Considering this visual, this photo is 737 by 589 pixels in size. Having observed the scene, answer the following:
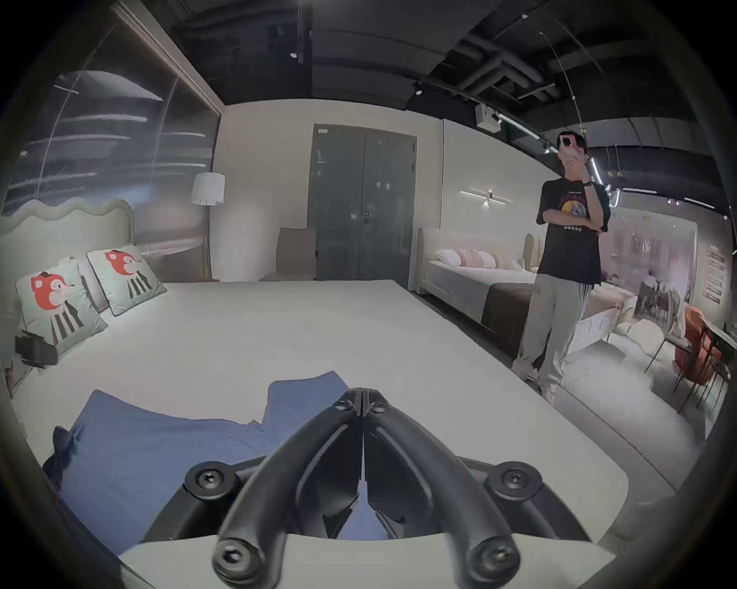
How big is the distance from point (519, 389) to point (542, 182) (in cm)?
496.5

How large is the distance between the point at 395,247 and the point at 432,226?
660mm

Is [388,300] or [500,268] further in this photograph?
[500,268]

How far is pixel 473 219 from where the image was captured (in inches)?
120.49

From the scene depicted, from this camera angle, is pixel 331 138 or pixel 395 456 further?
pixel 331 138

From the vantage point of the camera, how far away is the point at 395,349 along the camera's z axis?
0.58 metres

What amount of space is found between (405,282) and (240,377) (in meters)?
2.90

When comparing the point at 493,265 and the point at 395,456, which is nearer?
the point at 395,456

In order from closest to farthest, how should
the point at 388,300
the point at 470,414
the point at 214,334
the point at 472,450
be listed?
the point at 472,450 → the point at 470,414 → the point at 214,334 → the point at 388,300

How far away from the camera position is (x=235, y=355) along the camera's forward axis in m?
0.47

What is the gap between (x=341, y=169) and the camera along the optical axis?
2.52 m

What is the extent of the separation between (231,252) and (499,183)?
4308mm

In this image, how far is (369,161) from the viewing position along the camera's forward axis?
2551mm

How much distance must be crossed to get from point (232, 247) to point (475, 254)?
321.0cm

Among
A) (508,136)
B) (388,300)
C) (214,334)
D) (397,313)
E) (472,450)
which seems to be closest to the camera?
(472,450)

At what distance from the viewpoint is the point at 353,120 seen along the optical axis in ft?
7.63

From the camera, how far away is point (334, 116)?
2258mm

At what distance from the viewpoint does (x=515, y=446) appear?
257mm

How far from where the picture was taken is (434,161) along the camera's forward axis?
271.1 centimetres

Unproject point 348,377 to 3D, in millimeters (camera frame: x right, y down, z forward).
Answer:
(-44, 176, 449)

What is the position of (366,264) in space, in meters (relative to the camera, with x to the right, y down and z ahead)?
(-0.037, -0.422, 2.958)

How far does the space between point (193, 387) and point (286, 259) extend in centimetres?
166.5

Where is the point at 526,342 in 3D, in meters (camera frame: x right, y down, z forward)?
(0.990, 0.294, 1.114)
